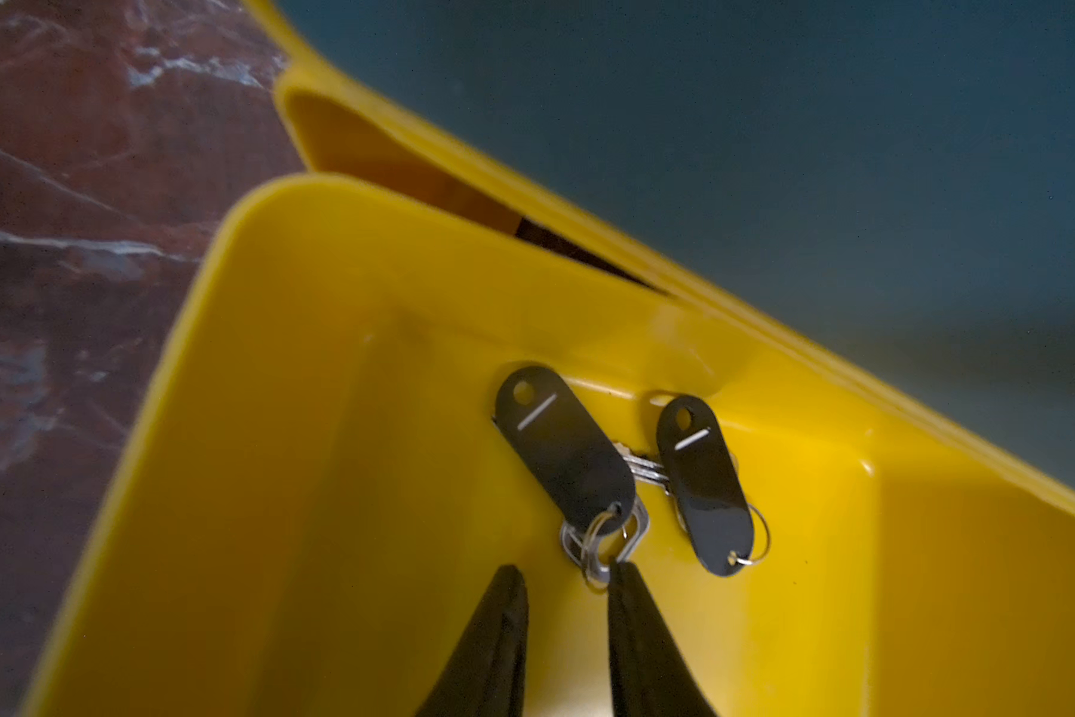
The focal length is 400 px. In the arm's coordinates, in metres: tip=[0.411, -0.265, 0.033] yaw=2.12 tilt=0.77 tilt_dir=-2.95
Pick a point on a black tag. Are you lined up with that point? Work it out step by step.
Black tag: pixel (563, 446)
Going straight down, the gripper lands at: (550, 569)
Gap right in the image ≈ 0.002 m
Gap up in the image ≈ 0.030 m
Image right, in the arm's axes = (cos(yaw), sin(yaw)) = (cos(2.12), sin(2.12)) = (-0.522, 0.853)
Image up, in the arm's axes = (-sin(yaw), cos(yaw)) = (-0.853, -0.522)
Move = gap right · image right + gap up · image up = 0.002 · (-0.522, 0.853) + 0.030 · (-0.853, -0.522) = (-0.027, -0.014) m
Target = tip + move = (0.411, -0.265) + (-0.027, -0.014) = (0.384, -0.279) m
Length of the move = √((-0.027)² + (-0.014)²) = 0.030 m
Lined up (within 0.02 m)? 0.030 ≥ 0.02, so no
